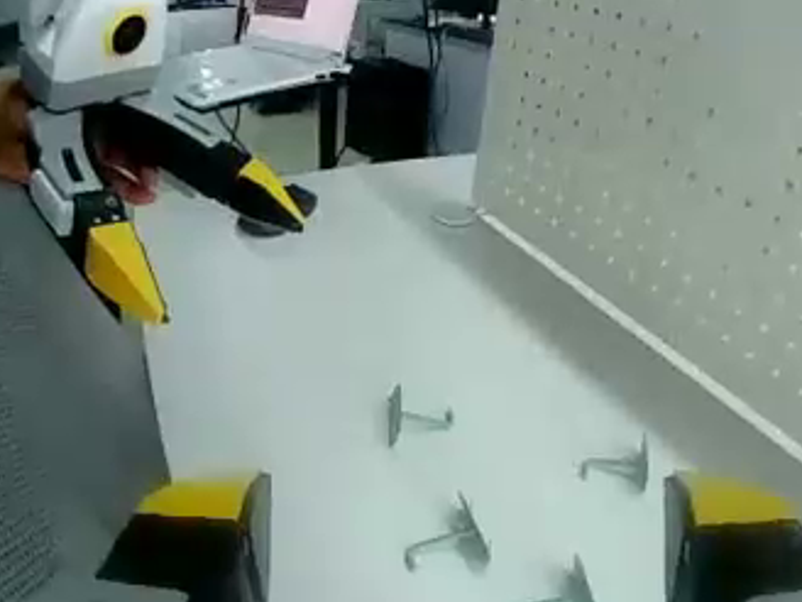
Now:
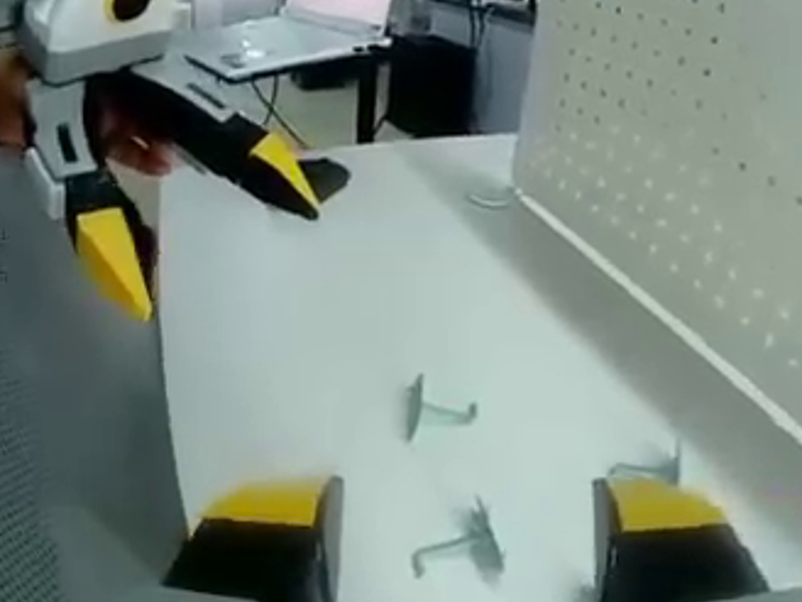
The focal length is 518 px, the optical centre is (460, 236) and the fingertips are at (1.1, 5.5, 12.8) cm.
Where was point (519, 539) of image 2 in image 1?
[501, 531]
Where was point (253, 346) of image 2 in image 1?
[236, 364]
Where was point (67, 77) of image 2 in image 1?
[68, 105]
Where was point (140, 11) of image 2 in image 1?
[135, 45]
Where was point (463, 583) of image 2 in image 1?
[452, 575]
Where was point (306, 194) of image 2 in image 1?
[294, 212]
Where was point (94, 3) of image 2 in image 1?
[94, 38]
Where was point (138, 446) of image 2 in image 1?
[133, 457]
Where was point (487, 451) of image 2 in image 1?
[466, 452]
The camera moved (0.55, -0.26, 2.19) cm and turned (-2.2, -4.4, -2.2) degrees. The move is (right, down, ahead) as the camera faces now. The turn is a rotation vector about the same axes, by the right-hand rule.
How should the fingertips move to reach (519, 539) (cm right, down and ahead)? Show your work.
Same point in image 1: (501, 531)
Lens distortion: too large to triangulate
Estimated depth ≈ 23.5 cm
Right of the camera ≈ 3.1 cm
Down from the camera ≈ 15.8 cm
From the fingertips = (right, down, depth) - fingertips = (3.1, 15.8, 23.5) - (1.1, 5.5, 12.8) = (2.0, 10.3, 10.7) cm
Between the fingers? no
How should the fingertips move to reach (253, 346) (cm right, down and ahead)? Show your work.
Same point in image 1: (236, 364)
Lens distortion: too large to triangulate
Estimated depth ≈ 33.3 cm
Right of the camera ≈ -14.4 cm
Down from the camera ≈ 7.6 cm
From the fingertips = (right, down, depth) - fingertips = (-14.4, 7.6, 33.3) - (1.1, 5.5, 12.8) = (-15.5, 2.1, 20.5) cm
Between the fingers? no
